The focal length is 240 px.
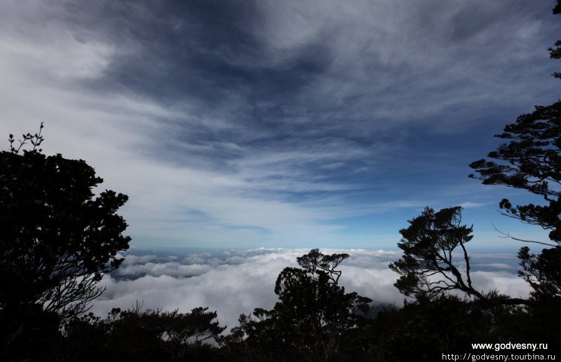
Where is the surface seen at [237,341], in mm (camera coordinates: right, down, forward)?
(-6756, 24981, 37625)

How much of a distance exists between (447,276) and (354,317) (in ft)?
30.1

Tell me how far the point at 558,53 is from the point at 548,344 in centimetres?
1299

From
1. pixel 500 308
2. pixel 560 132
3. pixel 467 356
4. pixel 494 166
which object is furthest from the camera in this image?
pixel 500 308

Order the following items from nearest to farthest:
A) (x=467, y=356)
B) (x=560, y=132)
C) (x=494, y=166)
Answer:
(x=467, y=356)
(x=560, y=132)
(x=494, y=166)

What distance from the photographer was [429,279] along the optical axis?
2002 cm

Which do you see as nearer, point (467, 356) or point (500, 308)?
point (467, 356)

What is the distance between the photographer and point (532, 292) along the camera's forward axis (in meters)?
15.3

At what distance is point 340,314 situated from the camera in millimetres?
14594

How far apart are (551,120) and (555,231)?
20.3ft

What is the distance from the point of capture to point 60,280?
8.80 m

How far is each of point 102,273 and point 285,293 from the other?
30.3 ft

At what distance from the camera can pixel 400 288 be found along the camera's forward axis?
20328mm

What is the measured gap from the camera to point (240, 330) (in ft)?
123

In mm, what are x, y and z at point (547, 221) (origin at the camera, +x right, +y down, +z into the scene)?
(12160, 1845, 10984)

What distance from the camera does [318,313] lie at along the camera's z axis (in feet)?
47.2

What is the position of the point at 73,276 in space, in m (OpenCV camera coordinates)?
(-7.77, 3.58, 9.05)

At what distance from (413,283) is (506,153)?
37.8ft

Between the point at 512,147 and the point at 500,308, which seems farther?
the point at 500,308

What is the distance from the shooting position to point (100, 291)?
32.5ft

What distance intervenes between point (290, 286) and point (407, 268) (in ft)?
40.7

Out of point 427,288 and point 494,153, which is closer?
point 494,153

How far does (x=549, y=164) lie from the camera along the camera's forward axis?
1202cm
